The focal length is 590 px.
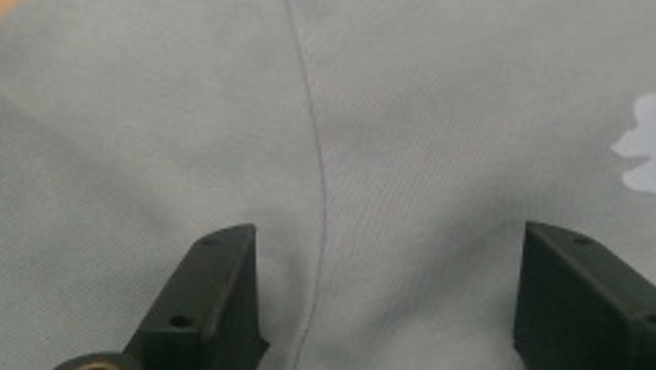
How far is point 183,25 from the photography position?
15.2 centimetres

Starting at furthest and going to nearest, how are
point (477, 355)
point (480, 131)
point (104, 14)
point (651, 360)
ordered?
point (104, 14) > point (480, 131) > point (477, 355) > point (651, 360)

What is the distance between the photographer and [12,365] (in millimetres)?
102

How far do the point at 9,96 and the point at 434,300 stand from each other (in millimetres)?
110

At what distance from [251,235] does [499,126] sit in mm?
64

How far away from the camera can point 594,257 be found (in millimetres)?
87

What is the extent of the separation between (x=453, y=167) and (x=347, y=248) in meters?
0.030

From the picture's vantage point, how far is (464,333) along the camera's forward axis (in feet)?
0.354

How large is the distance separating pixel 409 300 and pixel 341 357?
0.017 m

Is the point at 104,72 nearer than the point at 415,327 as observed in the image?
No

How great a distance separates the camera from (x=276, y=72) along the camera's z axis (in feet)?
0.478

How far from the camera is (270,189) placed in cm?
12.6

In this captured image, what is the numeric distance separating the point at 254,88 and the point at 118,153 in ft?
0.114

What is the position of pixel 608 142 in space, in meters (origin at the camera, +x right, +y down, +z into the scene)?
(0.060, -0.009, 0.127)

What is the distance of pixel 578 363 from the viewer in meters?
0.081

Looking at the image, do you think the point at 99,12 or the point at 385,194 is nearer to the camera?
the point at 385,194

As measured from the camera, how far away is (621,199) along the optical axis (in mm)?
119

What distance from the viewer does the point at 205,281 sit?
0.082m

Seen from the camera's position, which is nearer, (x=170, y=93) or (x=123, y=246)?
(x=123, y=246)

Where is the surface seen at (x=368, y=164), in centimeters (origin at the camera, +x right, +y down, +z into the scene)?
(0.9, -0.4, 12.9)

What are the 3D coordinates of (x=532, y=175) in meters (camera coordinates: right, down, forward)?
(0.043, -0.002, 0.124)

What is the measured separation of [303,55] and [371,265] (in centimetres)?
6.1

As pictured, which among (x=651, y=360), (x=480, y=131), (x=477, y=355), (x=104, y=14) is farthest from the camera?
(x=104, y=14)
